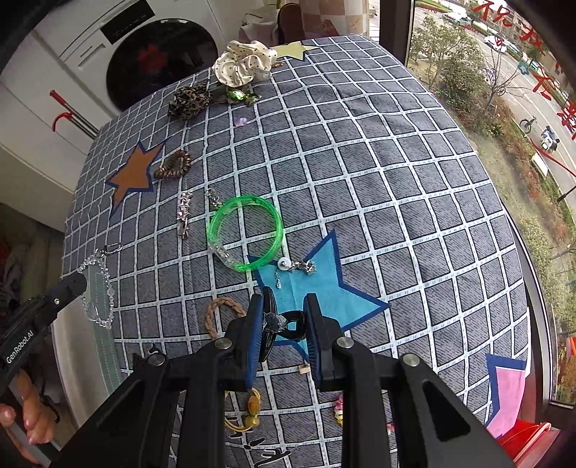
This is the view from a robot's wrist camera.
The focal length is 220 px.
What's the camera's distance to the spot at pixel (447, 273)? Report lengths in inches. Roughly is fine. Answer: 7 in.
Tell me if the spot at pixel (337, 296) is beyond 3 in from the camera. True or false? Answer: True.
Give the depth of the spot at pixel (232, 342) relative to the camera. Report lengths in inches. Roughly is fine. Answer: 3 in.
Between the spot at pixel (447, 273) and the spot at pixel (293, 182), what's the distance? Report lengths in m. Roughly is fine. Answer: 0.19 m.
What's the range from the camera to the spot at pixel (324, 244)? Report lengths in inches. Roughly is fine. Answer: 8 in.
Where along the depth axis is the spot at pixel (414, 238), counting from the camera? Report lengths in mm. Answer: 189 mm.
